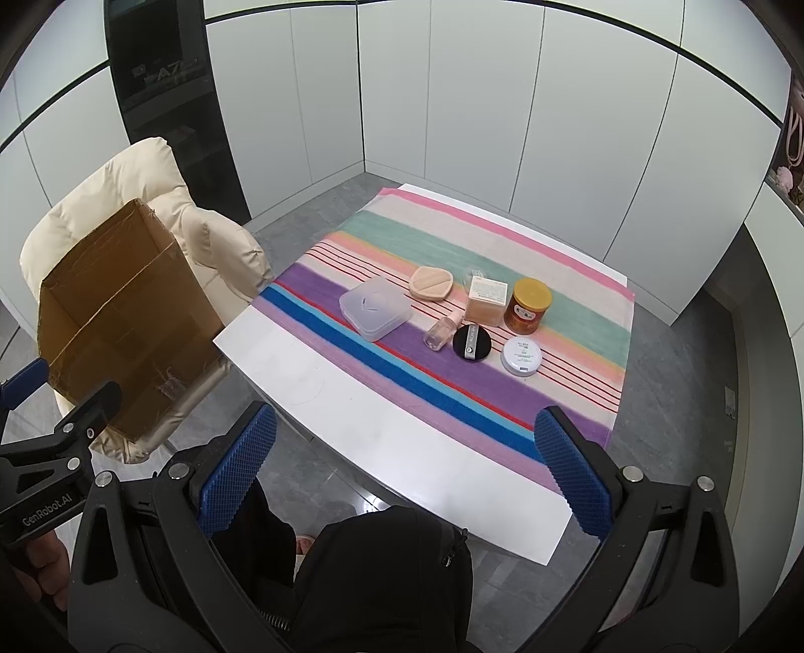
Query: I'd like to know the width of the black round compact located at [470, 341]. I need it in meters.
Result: About 0.053 m.
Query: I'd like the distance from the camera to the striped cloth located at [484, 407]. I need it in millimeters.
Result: About 364 mm.
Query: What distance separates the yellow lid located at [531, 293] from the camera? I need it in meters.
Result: About 0.399 m.
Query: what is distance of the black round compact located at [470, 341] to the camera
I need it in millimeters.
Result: About 406 mm.
